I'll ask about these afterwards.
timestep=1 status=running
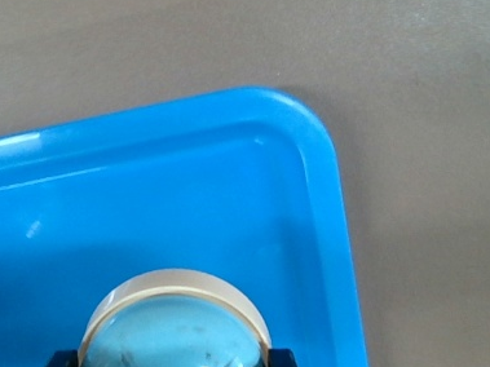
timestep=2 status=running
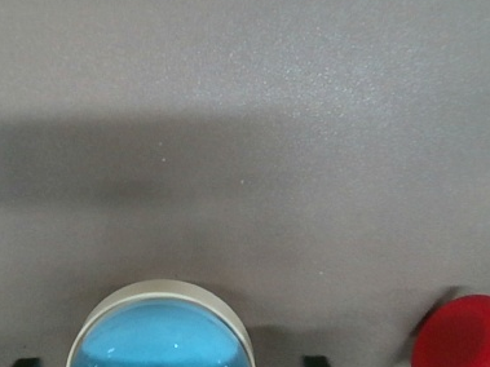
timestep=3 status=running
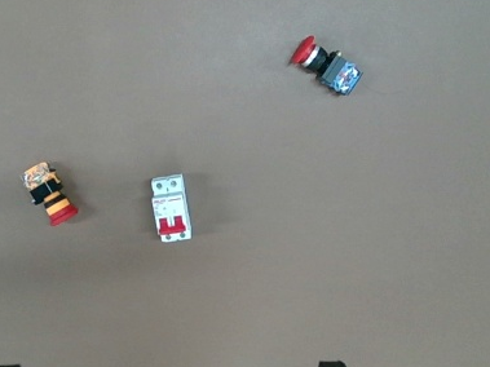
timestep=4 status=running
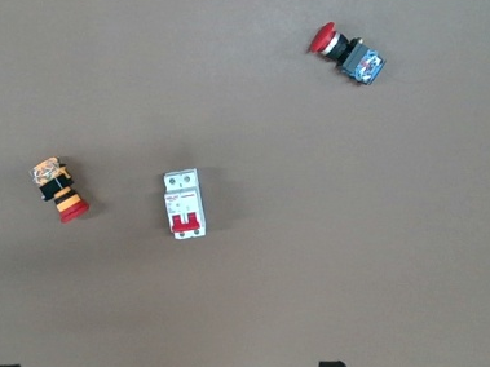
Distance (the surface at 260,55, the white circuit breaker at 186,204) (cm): 19.5
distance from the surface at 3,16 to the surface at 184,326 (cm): 44.4
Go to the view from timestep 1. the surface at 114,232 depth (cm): 24.5
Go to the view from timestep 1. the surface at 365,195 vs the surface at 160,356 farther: surface at 365,195
